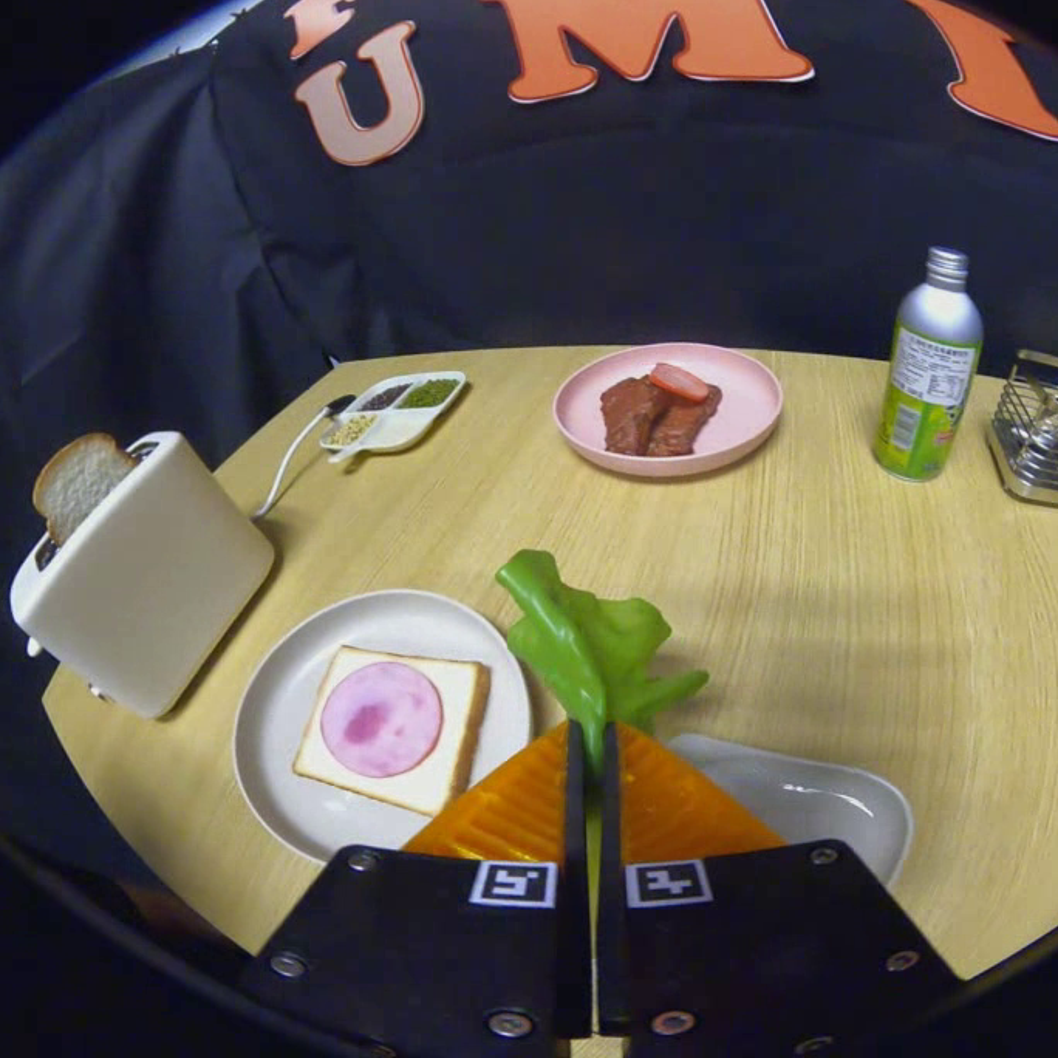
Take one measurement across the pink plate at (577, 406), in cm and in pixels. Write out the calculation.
Actual size: about 20.1 cm
Edges: (554, 410), (780, 410)
Size in the image = 780 - 554 = 226 px
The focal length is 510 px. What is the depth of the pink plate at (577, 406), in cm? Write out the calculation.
Depth = focal length * actual size / size in the image = 510 * 20.1 / 226 = 45.4 cm
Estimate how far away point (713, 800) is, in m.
0.095
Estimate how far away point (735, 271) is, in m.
0.523
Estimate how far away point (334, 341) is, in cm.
93.5
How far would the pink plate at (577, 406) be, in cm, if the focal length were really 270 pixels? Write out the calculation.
Depth = focal length * actual size / size in the image = 270 * 20.1 / 226 = 24.0 cm
